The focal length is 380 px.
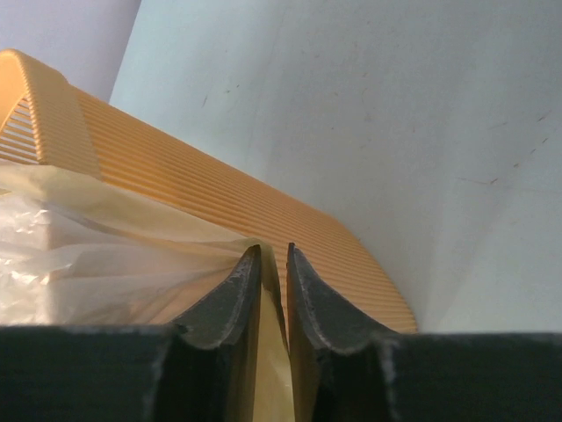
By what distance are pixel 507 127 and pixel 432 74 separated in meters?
0.088

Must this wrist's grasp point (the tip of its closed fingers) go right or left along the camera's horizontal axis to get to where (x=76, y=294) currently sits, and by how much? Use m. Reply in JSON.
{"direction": "left", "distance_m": 0.062}

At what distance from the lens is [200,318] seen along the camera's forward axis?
8.0 cm

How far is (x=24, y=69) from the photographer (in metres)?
0.156

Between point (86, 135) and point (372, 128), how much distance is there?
0.295m

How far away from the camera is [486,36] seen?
0.335 m

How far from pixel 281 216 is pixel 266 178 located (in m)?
0.213

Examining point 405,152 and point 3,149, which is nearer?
point 3,149

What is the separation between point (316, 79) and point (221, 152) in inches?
6.48

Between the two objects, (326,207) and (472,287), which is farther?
(326,207)

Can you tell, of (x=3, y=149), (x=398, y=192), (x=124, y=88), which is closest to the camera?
(x=3, y=149)

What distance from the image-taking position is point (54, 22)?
2.349ft

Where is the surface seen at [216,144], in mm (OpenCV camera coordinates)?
(-92, -94, 535)

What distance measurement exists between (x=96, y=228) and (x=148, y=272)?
0.99 inches

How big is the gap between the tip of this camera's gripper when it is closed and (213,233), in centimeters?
2.5

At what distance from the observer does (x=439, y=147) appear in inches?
13.47

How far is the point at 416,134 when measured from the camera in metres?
0.358

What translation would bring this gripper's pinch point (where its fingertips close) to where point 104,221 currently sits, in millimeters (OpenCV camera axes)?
(-62, -13, -12)

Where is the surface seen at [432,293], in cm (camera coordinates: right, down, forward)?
(12.9, 7.0, 32.3)

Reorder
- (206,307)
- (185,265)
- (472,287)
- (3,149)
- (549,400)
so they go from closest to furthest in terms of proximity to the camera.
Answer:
(549,400)
(206,307)
(185,265)
(3,149)
(472,287)

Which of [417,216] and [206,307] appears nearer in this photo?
[206,307]

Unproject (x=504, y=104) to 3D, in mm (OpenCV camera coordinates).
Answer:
(187, -89, 315)

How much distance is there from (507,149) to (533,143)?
0.018m

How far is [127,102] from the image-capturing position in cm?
72.2

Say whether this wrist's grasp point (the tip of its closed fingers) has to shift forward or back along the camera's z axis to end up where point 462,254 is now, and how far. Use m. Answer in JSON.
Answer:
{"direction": "forward", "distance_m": 0.164}

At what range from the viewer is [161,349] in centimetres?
3.2

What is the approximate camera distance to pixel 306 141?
1.432 feet
